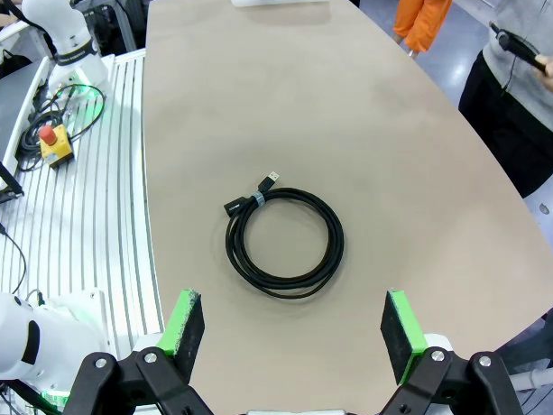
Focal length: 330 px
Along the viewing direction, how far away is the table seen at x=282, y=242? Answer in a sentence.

The camera sees the table seen at x=282, y=242 at a depth of 0.425 m.

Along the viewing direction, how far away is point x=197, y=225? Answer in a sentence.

The camera sees point x=197, y=225 at a depth of 0.439 m.

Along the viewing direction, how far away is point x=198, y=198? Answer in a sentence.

The camera sees point x=198, y=198 at a depth of 0.463 m.

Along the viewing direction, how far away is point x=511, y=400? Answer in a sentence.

The camera sees point x=511, y=400 at a depth of 0.063 m.

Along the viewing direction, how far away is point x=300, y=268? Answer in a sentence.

The camera sees point x=300, y=268 at a depth of 0.405 m.

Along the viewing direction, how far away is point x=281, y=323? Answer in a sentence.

The camera sees point x=281, y=323 at a depth of 0.368 m.

